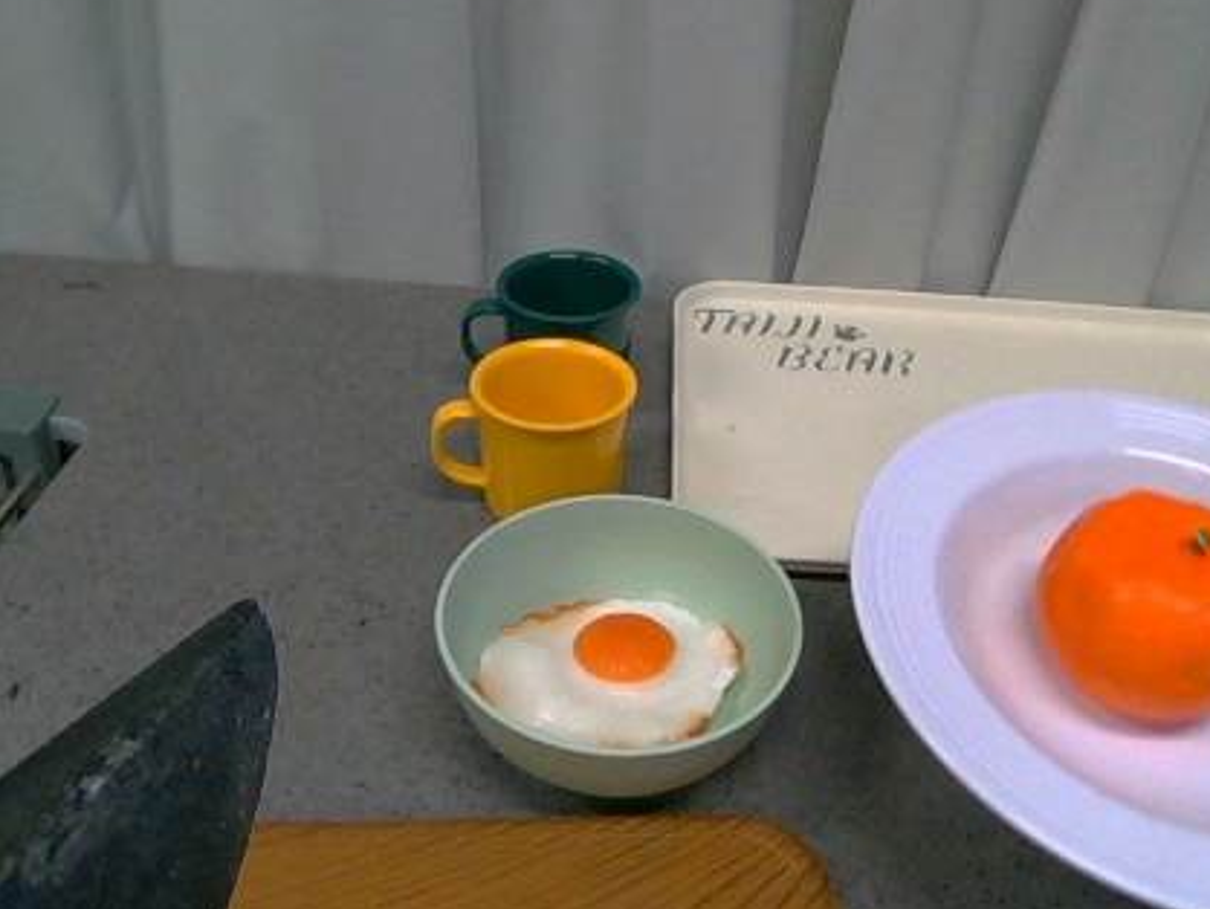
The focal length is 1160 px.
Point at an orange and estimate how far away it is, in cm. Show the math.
Pixel: (1153, 589)
Edge pixels: (1107, 704), (1188, 502)
Size in pixels = sqrt((1188 - 1107)**2 + (704 - 502)**2) = 218 px
True size ~ 7.4 cm
Depth = focal length * true size / size in pixels = 1160 * 7.4 / 218 = 39.4 cm
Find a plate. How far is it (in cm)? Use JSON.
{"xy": [1000, 736], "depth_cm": 33.8}
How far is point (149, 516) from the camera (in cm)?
54.8
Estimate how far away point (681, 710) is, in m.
0.43
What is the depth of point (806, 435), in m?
0.62
